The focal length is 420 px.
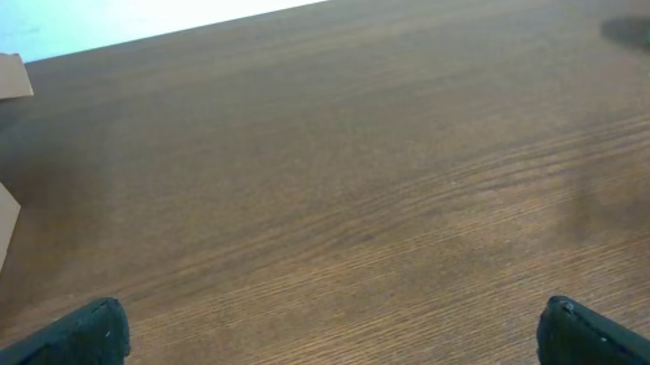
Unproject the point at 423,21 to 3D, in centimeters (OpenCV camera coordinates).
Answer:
(12.6, -20.5, 52.7)

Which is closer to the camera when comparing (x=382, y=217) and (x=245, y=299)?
(x=245, y=299)

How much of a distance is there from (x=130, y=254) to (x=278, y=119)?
0.578 feet

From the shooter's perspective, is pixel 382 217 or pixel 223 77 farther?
pixel 223 77

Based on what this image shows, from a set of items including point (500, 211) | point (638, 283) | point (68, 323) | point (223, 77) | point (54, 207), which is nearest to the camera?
point (68, 323)

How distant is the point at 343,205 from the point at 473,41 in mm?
290

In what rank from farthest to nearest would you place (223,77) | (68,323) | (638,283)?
1. (223,77)
2. (638,283)
3. (68,323)

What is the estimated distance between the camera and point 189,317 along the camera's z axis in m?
0.27

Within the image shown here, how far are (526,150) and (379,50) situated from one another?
0.710ft

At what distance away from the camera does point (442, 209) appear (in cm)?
30.8

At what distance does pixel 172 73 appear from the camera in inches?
19.12

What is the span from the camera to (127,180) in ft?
1.18

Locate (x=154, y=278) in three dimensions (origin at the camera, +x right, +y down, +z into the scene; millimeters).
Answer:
(-114, 64, 288)

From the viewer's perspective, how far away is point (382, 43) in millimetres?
494

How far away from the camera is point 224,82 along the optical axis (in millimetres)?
461

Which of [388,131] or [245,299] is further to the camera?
[388,131]

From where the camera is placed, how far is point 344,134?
37.9 centimetres

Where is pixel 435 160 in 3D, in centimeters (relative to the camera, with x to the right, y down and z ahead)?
(9.1, -1.8, 34.3)

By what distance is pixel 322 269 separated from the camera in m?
0.28

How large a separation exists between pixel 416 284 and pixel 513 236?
78 millimetres

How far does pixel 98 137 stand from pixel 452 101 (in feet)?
1.12

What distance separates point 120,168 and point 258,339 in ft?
0.70

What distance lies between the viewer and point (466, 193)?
1.036ft
